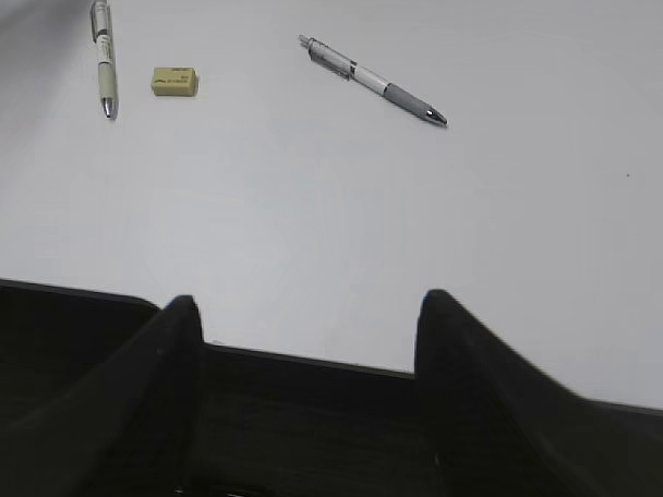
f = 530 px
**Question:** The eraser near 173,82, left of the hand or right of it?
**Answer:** I'd say left.

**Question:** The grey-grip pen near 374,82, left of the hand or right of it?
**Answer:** I'd say right.

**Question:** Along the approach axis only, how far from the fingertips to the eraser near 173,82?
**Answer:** 33.9 cm ahead.

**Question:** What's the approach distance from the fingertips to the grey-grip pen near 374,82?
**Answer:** 32.6 cm ahead.

